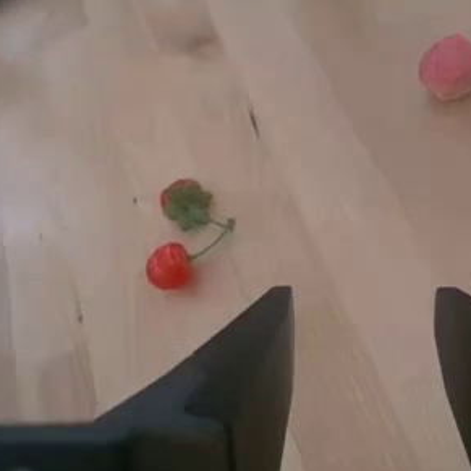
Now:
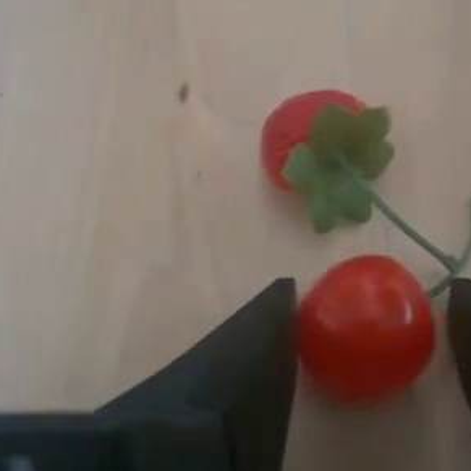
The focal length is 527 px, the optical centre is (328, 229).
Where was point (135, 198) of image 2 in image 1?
[130, 251]
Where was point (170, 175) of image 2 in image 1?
[141, 238]
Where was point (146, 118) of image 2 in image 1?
[127, 221]
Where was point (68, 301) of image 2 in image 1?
[117, 295]
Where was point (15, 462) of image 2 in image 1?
on the gripper
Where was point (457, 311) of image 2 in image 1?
on the gripper
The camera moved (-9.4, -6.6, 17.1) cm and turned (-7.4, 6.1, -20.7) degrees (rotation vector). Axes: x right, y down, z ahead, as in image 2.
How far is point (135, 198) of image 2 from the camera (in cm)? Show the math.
In image 1: (130, 251)
Lens distortion: small
Corrected for the turn = (130, 251) rotated by (7.4, -6.1, 20.7) degrees = (79, 97)
Parallax in y = 97 - 198 = -101 px
Pixels from centre = 97 - 229 = -132 px
Depth = (focal length · move down - pixels from centre · move ahead) / parallax = (527 · (-6.6) - (-132) · 17.1) / (-101) = (-3478.2 - (-2257.2)) / (-101) = -1221 / (-101) = 12.1 cm
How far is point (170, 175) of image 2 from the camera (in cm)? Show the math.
In image 1: (141, 238)
Lens distortion: small
Corrected for the turn = (141, 238) rotated by (7.4, -6.1, 20.7) degrees = (95, 89)
Parallax in y = 89 - 175 = -86 px
Pixels from centre = 89 - 229 = -140 px
Depth = (focal length · move down - pixels from centre · move ahead) / parallax = (527 · (-6.6) - (-140) · 17.1) / (-86) = (-3478.2 - (-2394)) / (-86) = -1084.2 / (-86) = 12.6 cm
